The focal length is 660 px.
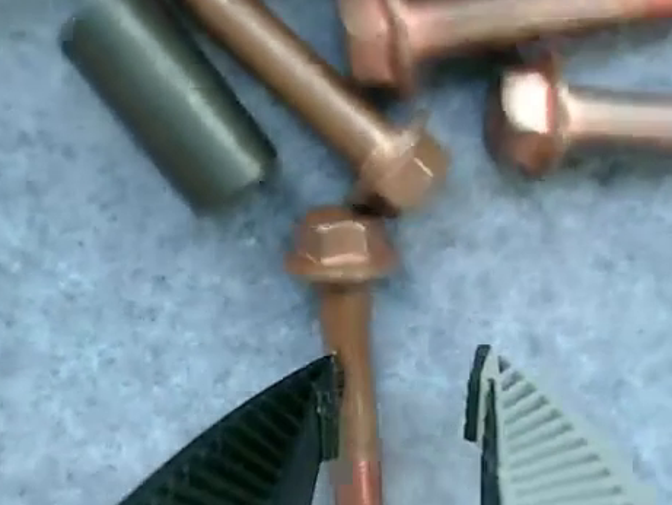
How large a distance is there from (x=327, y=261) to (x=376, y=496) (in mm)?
55

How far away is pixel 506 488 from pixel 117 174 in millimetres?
91

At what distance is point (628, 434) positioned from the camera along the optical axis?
5.46 inches

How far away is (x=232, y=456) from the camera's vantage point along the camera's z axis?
0.103m

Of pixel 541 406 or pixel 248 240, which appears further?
pixel 248 240

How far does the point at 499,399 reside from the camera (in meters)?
0.111

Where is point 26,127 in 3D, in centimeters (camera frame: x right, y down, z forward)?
(-5.7, -2.3, 12.7)

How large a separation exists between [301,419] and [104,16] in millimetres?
76

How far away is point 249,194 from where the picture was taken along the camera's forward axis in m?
0.131

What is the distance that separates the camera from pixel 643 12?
11.5cm

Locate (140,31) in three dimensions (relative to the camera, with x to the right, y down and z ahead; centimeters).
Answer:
(-3.3, -3.8, 11.7)

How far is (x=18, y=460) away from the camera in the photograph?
14.4 centimetres

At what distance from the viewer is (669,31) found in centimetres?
12.1

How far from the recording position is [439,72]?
12.5cm

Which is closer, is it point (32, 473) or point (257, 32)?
point (257, 32)

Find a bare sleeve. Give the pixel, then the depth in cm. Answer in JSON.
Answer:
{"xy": [166, 99], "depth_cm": 11.9}

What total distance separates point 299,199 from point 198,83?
2.8 centimetres
